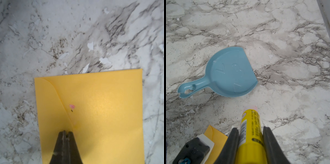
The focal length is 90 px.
viewer distance to the yellow envelope at (101, 106)	91mm
viewer distance to the point at (4, 155)	80mm
viewer distance to the point at (128, 85)	95mm
viewer distance to the point at (57, 63)	84mm
viewer distance to the point at (112, 30)	91mm
viewer distance to the point at (0, 45)	73mm
